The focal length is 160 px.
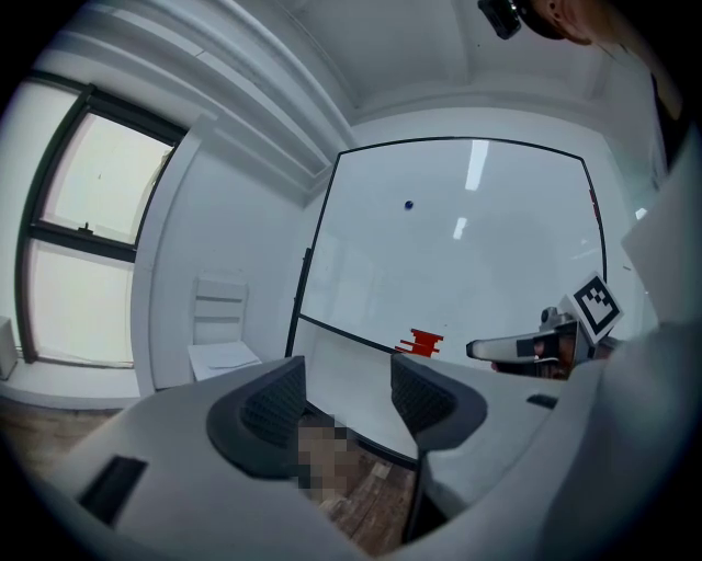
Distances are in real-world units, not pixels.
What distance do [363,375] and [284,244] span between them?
1131 mm

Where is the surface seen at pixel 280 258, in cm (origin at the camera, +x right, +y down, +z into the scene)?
(-56.7, -15.1, 129.4)

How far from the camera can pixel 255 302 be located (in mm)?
1142

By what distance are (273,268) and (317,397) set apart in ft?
3.352

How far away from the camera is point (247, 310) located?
43.03 inches

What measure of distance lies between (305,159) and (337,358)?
163.2 cm

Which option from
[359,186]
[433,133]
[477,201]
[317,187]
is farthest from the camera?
[317,187]

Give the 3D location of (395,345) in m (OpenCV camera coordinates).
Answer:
(0.158, 0.240, 0.536)

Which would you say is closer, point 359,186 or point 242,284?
point 359,186

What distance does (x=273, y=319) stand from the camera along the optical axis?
1292mm

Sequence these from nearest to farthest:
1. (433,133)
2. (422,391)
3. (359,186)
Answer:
1. (422,391)
2. (359,186)
3. (433,133)

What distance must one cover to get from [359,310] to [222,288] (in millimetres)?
921

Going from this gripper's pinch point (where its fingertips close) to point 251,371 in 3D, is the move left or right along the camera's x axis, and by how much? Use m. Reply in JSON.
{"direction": "left", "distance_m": 0.055}

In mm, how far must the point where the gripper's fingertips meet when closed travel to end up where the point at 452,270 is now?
502

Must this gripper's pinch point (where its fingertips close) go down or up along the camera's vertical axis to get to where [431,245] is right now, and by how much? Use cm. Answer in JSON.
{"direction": "up", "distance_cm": 15.8}

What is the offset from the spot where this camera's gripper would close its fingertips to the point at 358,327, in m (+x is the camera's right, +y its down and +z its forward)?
(0.024, 0.140, 0.504)

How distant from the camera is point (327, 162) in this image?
1.308 metres

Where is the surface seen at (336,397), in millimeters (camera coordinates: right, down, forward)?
(-88, 798, 950)

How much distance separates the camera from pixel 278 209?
1204 millimetres

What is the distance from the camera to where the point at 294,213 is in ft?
4.409

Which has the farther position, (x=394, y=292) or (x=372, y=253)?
(x=372, y=253)

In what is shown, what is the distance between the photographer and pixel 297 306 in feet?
2.512

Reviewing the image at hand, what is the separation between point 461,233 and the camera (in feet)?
1.594

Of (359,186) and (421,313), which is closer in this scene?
(421,313)

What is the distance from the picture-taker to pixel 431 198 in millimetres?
550

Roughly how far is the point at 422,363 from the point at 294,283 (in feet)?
4.359

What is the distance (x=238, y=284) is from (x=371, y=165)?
43.08 inches
